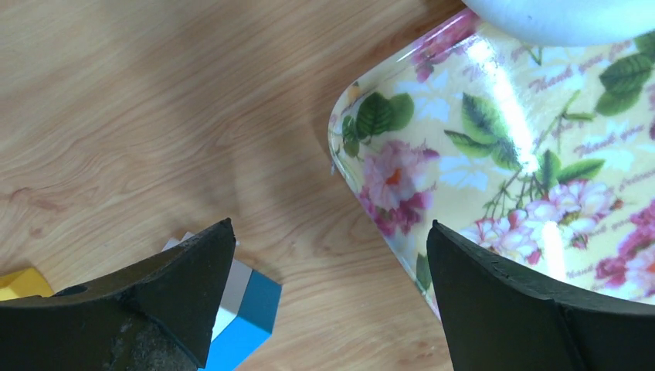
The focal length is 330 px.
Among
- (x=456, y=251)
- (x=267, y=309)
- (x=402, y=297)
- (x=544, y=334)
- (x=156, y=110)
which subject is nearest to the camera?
(x=544, y=334)

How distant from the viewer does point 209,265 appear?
11.7 cm

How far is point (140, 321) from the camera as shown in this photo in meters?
0.076

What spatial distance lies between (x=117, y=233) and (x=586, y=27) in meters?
0.205

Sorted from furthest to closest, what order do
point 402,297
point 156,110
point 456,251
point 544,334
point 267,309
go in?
1. point 402,297
2. point 267,309
3. point 156,110
4. point 456,251
5. point 544,334

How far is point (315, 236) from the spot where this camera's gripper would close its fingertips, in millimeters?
19

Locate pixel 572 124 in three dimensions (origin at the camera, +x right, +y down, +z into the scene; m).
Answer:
(0.096, -0.026, 0.132)

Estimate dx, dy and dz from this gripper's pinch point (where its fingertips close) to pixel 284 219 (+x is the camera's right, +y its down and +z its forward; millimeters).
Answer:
(-22, -3, 12)

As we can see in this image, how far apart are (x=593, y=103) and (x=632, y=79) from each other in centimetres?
1.4

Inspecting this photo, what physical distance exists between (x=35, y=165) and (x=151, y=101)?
0.222ft

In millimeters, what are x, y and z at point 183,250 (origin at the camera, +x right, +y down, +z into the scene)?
(-47, 19, 104)

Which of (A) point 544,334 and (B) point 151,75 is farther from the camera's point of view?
(B) point 151,75

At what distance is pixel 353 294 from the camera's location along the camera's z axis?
0.605 feet

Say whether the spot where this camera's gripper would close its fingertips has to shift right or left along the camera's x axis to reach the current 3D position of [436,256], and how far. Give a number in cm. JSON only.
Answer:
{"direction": "right", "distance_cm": 4.3}

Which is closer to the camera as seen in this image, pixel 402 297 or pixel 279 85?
pixel 279 85

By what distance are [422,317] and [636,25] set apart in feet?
0.521

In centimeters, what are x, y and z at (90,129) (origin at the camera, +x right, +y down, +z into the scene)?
(-10.4, -2.6, 14.2)

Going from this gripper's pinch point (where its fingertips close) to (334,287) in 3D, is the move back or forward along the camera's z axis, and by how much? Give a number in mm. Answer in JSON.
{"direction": "forward", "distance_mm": 32}

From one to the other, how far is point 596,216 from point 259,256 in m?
0.162

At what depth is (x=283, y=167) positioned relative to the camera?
149 mm

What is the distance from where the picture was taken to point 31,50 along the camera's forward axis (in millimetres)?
128

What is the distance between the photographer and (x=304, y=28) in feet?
0.402

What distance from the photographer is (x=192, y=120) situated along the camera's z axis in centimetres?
13.9

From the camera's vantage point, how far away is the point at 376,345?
0.203 m

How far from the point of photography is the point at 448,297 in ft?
0.395

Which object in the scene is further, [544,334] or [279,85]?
[279,85]

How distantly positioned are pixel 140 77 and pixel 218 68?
0.032 metres
